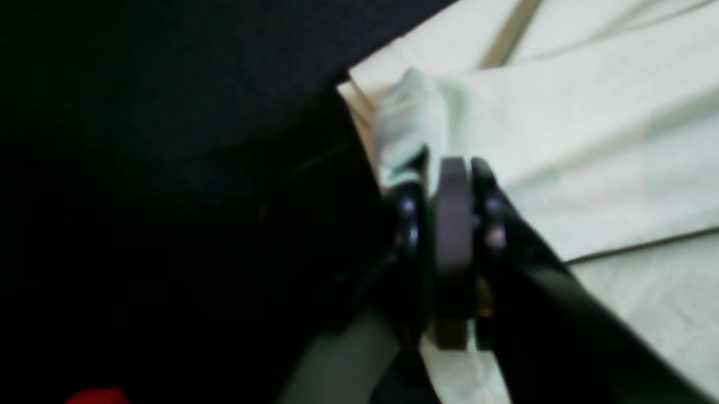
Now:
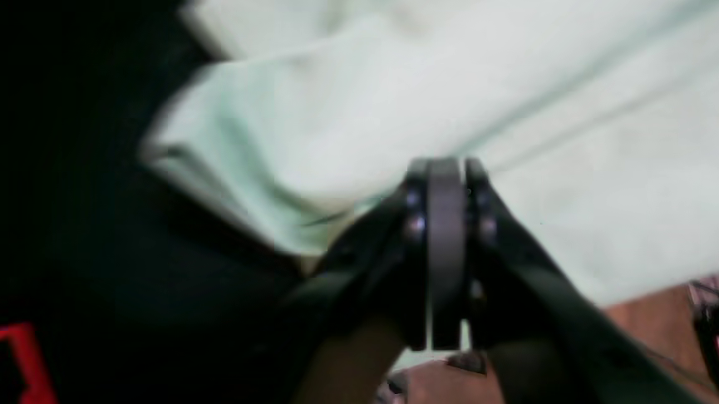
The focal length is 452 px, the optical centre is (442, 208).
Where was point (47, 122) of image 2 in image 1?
[183, 191]
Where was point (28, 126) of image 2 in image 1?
[159, 191]
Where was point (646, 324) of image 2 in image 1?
hidden
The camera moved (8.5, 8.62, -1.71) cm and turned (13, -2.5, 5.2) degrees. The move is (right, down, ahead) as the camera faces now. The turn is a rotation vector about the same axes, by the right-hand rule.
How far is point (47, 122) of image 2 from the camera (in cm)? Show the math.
Match in image 1: (183, 191)
Lens distortion: small
Without the rotation = (183, 191) rotated by (-13, 2.5, -5.2) degrees = (207, 317)
Parallax in y = 317 − 122 = 195 px
Pixels from centre = 317 − 208 = 109 px
Depth = (focal length × move down − pixels from centre × move ahead) ÷ parallax = (452 × 8.62 − 109 × (-1.71)) ÷ 195 = (3896.24 − (-186.39)) ÷ 195 = 4082.63 ÷ 195 = 20.9 cm
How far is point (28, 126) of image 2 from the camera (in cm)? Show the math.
Match in image 1: (159, 191)
Lens distortion: small
Without the rotation = (159, 191) rotated by (-13, 2.5, -5.2) degrees = (184, 319)
Parallax in y = 319 − 126 = 193 px
Pixels from centre = 319 − 208 = 111 px
Depth = (focal length × move down − pixels from centre × move ahead) ÷ parallax = (452 × 8.62 − 111 × (-1.71)) ÷ 193 = (3896.24 − (-189.81)) ÷ 193 = 4086.05 ÷ 193 = 21.2 cm
